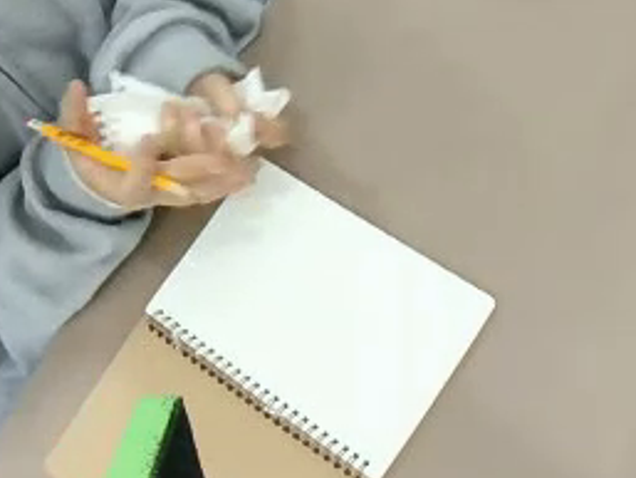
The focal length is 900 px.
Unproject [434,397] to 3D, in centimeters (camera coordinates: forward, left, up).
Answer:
(57.0, -7.4, -10.3)

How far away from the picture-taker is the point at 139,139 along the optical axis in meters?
0.55

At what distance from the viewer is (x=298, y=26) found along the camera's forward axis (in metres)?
0.68

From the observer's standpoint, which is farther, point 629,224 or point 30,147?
point 30,147

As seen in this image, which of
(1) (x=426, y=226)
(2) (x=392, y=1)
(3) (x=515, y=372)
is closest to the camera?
(3) (x=515, y=372)

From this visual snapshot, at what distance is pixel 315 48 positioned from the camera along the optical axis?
0.67 m

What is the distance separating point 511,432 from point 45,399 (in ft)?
1.11

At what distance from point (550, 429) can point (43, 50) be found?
1.424 ft

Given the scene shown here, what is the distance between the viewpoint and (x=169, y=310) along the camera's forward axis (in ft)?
2.09

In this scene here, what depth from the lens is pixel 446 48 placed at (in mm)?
642

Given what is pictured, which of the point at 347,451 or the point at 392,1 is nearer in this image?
the point at 347,451

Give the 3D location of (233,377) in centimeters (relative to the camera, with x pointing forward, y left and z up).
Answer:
(61.0, 5.8, -9.6)

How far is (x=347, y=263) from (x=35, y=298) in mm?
223

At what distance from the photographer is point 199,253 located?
2.117 ft

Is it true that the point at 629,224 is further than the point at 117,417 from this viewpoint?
No

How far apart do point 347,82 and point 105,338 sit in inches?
10.28

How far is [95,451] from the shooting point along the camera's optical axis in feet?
2.05

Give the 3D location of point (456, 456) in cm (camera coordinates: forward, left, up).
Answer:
(55.6, -8.7, -14.0)

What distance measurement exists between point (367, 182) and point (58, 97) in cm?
23.8

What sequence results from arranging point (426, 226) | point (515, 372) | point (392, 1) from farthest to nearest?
1. point (392, 1)
2. point (426, 226)
3. point (515, 372)

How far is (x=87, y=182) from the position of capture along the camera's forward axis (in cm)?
56.4

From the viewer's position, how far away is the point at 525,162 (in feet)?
1.96

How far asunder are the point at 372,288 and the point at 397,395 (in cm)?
7.5
